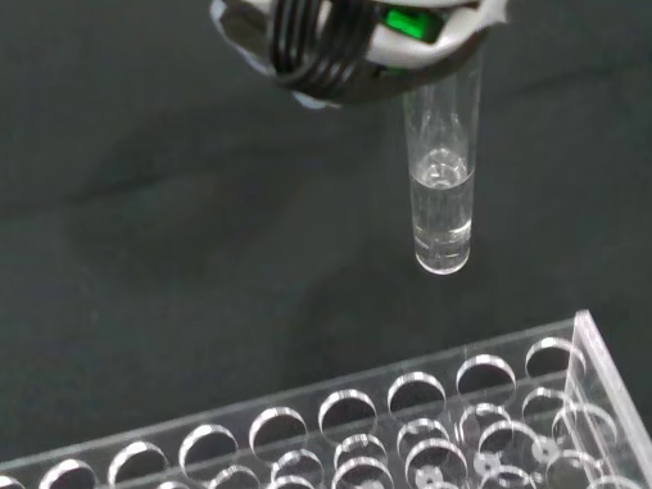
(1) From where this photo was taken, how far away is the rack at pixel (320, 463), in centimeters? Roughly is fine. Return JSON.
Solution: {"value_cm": 32}
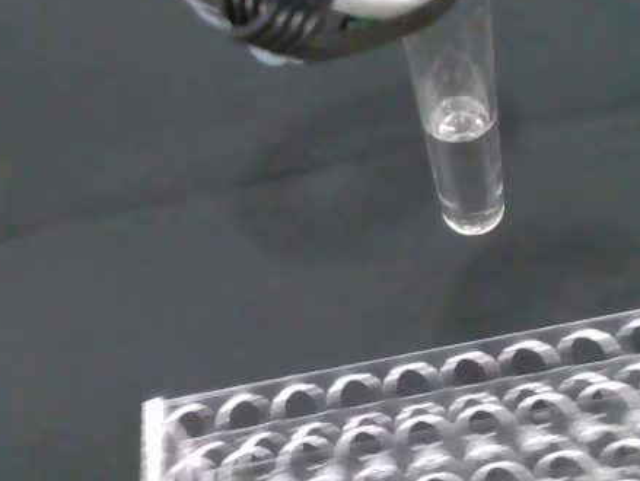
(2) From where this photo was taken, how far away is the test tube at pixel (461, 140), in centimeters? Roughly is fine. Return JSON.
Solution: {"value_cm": 42}
